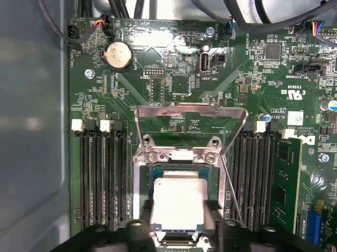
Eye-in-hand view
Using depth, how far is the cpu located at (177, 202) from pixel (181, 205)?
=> 0.3 centimetres
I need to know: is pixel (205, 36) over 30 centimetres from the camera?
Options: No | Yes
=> No
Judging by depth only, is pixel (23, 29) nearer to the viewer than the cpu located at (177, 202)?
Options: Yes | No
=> Yes
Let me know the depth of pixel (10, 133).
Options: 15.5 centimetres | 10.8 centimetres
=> 10.8 centimetres
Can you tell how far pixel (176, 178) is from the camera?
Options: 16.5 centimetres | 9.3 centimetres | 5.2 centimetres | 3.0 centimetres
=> 16.5 centimetres
